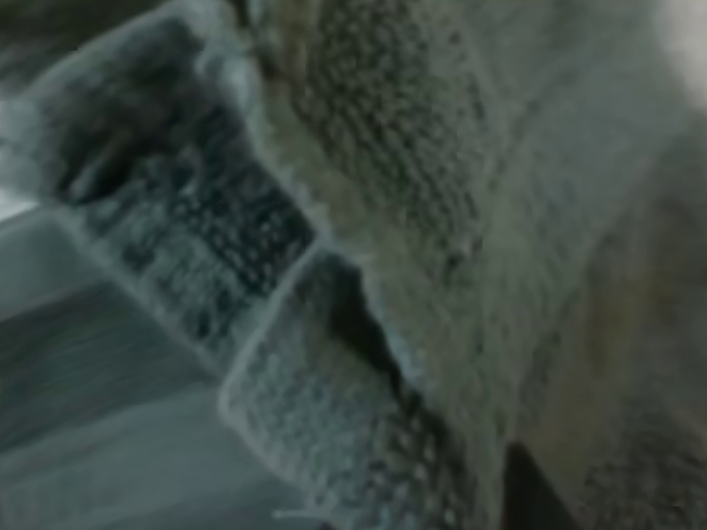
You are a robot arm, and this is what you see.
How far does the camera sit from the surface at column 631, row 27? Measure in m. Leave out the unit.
0.129
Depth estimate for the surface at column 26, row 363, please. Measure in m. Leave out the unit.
0.154
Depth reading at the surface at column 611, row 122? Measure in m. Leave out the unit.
0.129
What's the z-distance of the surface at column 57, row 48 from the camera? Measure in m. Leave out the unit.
0.135
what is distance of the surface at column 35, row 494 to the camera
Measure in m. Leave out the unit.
0.160
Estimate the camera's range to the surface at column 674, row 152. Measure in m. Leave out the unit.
0.133
